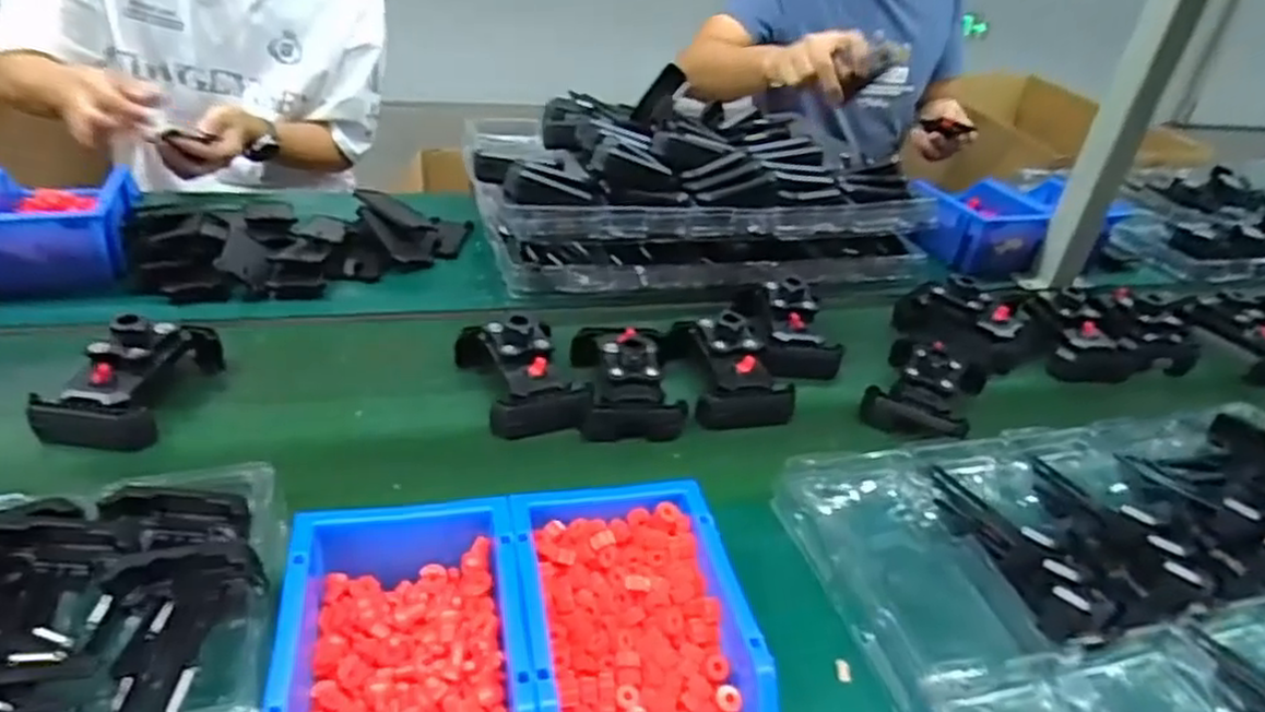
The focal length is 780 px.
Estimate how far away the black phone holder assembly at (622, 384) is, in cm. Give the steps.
Edge pixels: (586, 413), (688, 413)
Physical size ≈ 9.3 cm
Size in pixels = 688 - 586 = 102 px
Distance from the camera = focal length · physical size / size in pixels = 780 · 9.3 / 102 = 71.1 cm
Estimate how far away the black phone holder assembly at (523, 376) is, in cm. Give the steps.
Edge pixels: (496, 320), (555, 431)
Physical size ≈ 11.1 cm
Size in pixels = √((555 - 496)² + (431 - 320)²) = 126 px
Distance from the camera = focal length · physical size / size in pixels = 780 · 11.1 / 126 = 68.7 cm
